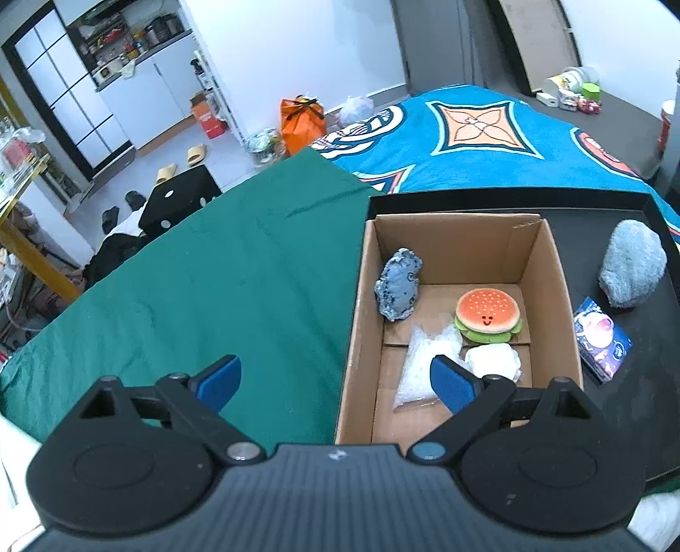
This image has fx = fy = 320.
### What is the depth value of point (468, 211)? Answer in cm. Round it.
about 35 cm

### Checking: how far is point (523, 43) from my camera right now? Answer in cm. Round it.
about 47 cm

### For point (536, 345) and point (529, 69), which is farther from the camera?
point (529, 69)

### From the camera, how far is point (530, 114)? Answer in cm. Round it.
about 43 cm

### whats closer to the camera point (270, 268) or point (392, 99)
point (270, 268)

